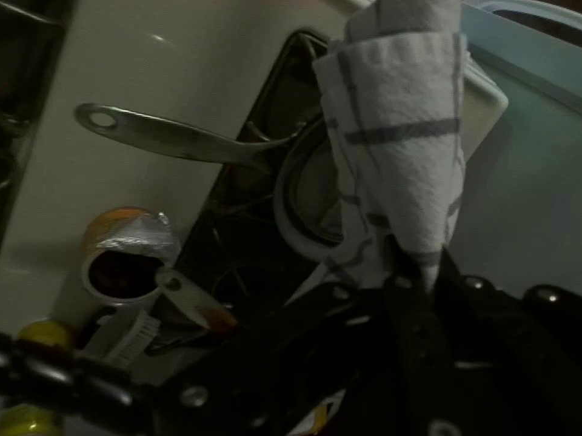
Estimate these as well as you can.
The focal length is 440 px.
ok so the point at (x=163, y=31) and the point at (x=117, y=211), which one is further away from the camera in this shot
That would be the point at (x=117, y=211).
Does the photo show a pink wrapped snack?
no
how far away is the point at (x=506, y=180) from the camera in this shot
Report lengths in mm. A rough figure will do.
Roughly 567 millimeters.
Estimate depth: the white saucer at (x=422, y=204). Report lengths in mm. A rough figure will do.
There isn't a white saucer in this view.
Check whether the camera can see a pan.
yes
